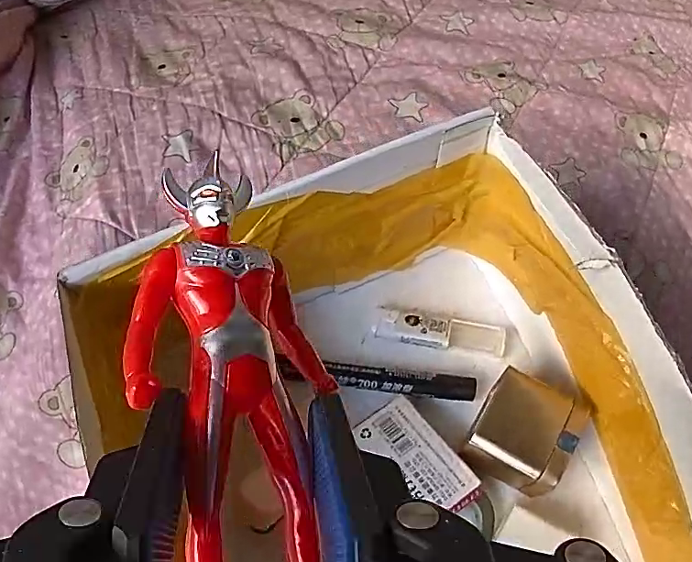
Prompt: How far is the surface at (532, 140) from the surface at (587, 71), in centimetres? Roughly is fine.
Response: 11 centimetres

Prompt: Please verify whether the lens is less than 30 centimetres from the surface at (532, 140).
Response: no

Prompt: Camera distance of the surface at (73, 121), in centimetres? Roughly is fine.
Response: 40 centimetres

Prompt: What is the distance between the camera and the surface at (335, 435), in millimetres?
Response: 102 millimetres

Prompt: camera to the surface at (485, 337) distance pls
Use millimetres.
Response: 328 millimetres

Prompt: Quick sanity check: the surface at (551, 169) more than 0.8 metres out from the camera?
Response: no

